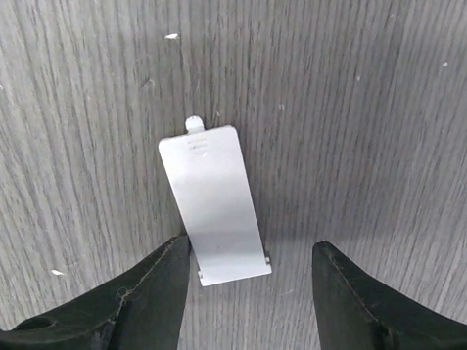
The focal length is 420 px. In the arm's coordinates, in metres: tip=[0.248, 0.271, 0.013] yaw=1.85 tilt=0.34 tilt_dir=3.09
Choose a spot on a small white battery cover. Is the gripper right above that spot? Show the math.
Small white battery cover: pixel (201, 154)
Spot straight below the gripper: (248, 245)
Gap right in the picture ≈ -0.015 m
Gap up in the picture ≈ 0.035 m
Picture right, in the arm's axes = (cos(yaw), sin(yaw)) = (cos(1.85), sin(1.85)) = (-0.276, 0.961)
Picture up, in the arm's axes = (-sin(yaw), cos(yaw)) = (-0.961, -0.276)
Move = gap right × picture right + gap up × picture up = -0.015 × (-0.276, 0.961) + 0.035 × (-0.961, -0.276) = (-0.029, -0.024) m
Target = tip + move = (0.248, 0.271) + (-0.029, -0.024) = (0.219, 0.247) m
Length of the move = √((-0.029)² + (-0.024)²) = 0.038 m
Lined up (within 0.02 m)? 0.038 ≥ 0.02, so no
